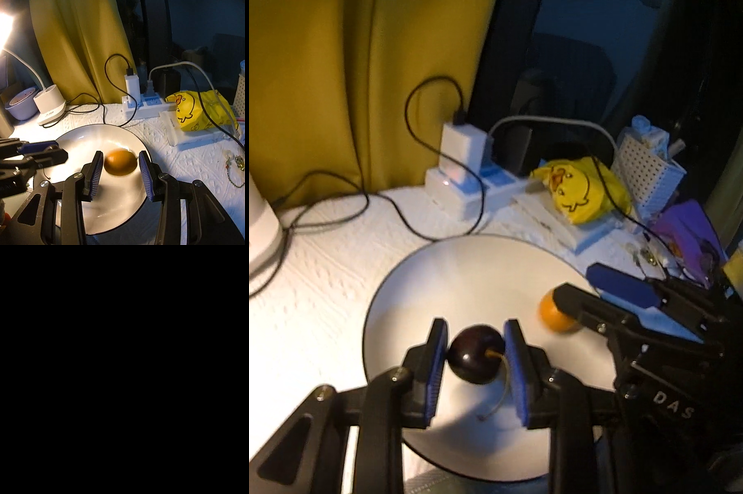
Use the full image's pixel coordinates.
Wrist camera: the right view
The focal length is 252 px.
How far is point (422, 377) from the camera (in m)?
0.075
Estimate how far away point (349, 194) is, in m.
0.252
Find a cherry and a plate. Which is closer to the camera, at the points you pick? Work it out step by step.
Cherry: pixel (475, 359), depth: about 10.0 cm
Plate: pixel (434, 266), depth: about 18.2 cm
Compare the depths: 10.0 < 18.2
Answer: cherry
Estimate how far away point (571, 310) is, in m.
0.136
